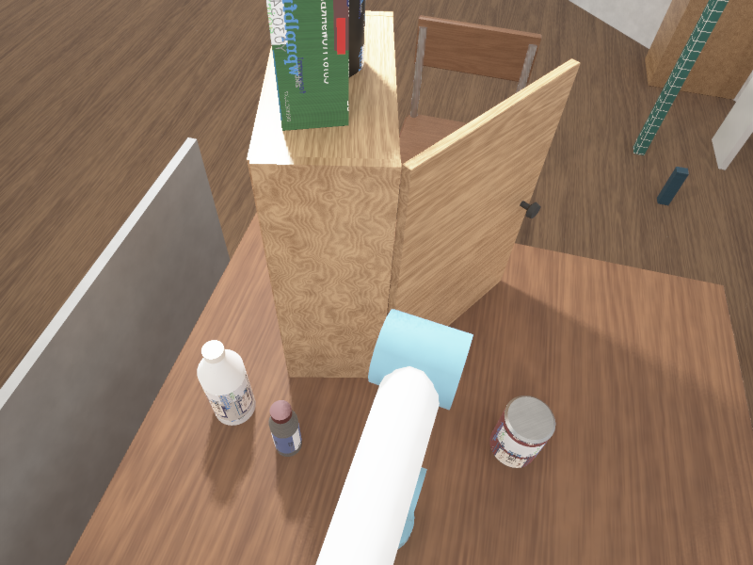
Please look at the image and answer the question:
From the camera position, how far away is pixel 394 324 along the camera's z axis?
1.341 feet

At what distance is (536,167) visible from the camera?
814mm

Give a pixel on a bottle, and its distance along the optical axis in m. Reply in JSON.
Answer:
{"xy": [226, 383], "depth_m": 0.758}

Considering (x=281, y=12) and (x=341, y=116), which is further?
(x=341, y=116)

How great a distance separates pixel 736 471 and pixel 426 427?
0.733 meters

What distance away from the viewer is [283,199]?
1.925 feet

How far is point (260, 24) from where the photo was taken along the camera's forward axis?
344.2 centimetres

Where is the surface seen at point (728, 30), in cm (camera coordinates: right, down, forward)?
(188.0, -134.7, 285.3)

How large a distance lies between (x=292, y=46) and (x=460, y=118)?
8.368 ft

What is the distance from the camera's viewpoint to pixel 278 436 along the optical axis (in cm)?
76.8

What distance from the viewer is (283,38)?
0.501 metres

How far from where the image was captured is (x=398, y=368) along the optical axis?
40.0cm

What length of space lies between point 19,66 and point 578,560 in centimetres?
364.2

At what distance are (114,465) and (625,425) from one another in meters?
0.977

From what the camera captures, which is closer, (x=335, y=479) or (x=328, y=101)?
(x=328, y=101)

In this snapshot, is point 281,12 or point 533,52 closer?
point 281,12

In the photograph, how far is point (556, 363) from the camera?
95.4 centimetres

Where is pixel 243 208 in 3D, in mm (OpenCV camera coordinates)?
(-605, -336, 2425)
